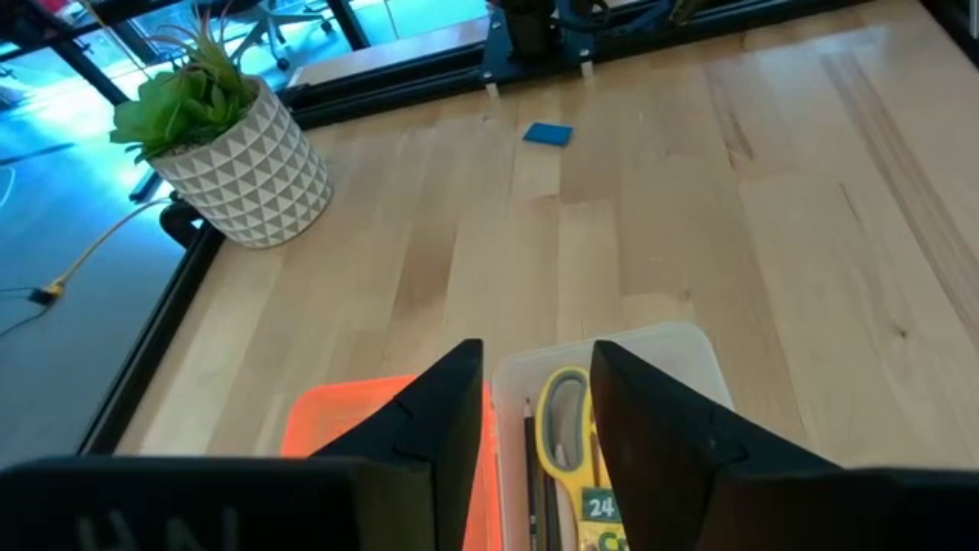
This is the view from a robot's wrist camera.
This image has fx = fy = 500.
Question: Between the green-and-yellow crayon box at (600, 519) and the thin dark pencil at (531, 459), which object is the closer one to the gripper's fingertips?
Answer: green-and-yellow crayon box

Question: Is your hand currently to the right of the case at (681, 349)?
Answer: No.

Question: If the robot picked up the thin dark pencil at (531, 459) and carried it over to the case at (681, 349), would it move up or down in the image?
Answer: up

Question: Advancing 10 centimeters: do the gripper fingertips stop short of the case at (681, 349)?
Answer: Yes.

